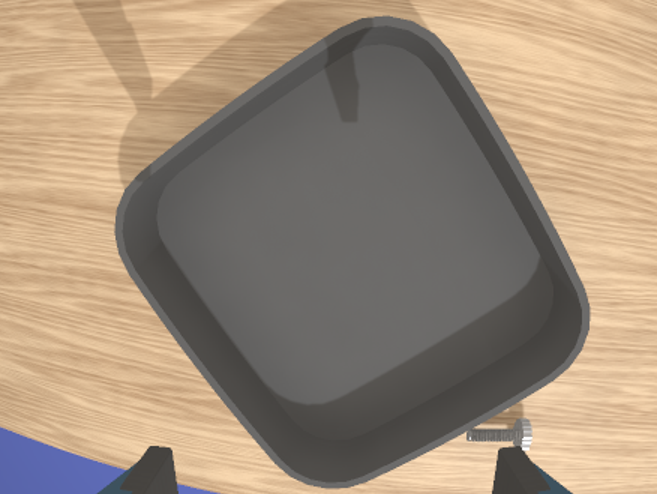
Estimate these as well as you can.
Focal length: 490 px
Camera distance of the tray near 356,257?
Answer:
24.1cm.
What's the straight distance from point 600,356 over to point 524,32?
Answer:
18.3cm.
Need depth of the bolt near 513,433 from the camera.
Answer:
24.8cm.
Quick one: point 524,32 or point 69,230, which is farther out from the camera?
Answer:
Point 69,230.
